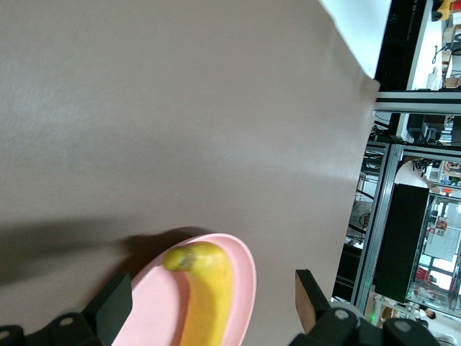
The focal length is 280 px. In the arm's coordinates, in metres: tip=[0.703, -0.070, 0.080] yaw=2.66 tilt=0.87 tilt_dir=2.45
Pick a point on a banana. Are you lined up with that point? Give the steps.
Banana: pixel (209, 295)
Going straight down, the gripper lands at: (135, 232)
Error right in the image: about 0.037 m
Error up in the image: about -0.060 m
Image right, in the arm's axes = (cos(yaw), sin(yaw)) = (cos(2.66), sin(2.66)) = (-0.886, 0.463)
Image up, in the arm's axes = (-sin(yaw), cos(yaw)) = (-0.463, -0.886)
Move = error right * image right + error up * image up = 0.037 * (-0.886, 0.463) + (-0.060) * (-0.463, -0.886) = (-0.005, 0.070) m
New position = tip + move = (0.703, -0.070) + (-0.005, 0.070) = (0.698, 0.000) m
Length of the move = sqrt((-0.005)^2 + 0.070^2) = 0.070 m
Lined up (within 0.02 m)? 0.070 >= 0.02, so no
